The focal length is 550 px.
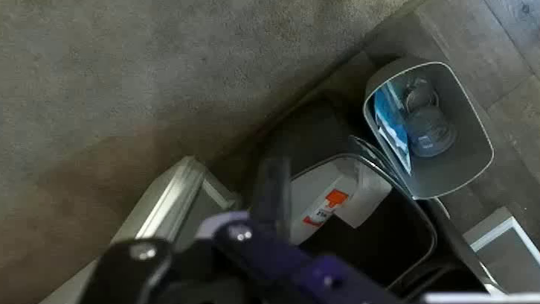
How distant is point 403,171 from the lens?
114.6 centimetres

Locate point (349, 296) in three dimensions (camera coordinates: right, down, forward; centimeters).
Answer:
(1.3, 2.4, 8.9)

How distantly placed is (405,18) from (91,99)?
2.630ft

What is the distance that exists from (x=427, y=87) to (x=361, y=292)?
126.2 cm

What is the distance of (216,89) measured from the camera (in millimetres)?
1391

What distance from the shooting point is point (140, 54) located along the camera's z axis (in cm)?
136.5

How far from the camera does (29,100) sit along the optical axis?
4.634 feet

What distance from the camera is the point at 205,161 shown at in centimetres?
146.0

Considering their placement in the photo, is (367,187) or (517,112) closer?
(367,187)

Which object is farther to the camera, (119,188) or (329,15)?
(119,188)

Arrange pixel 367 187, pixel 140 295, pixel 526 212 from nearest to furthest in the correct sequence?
1. pixel 140 295
2. pixel 367 187
3. pixel 526 212

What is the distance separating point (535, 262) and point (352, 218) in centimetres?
48.1

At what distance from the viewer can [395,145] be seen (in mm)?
1170

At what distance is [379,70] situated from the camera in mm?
1253

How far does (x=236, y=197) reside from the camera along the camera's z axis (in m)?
1.420

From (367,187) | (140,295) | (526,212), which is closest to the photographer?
(140,295)

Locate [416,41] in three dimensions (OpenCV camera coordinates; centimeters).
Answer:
(36.6, -27.8, 132.7)

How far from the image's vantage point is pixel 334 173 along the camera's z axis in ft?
3.819

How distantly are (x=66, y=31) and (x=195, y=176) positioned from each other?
455mm

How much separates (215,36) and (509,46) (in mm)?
737

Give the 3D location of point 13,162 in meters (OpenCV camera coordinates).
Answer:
(-0.639, 0.025, 1.475)

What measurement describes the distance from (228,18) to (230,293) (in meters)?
1.264

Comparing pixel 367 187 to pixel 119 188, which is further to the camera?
pixel 119 188
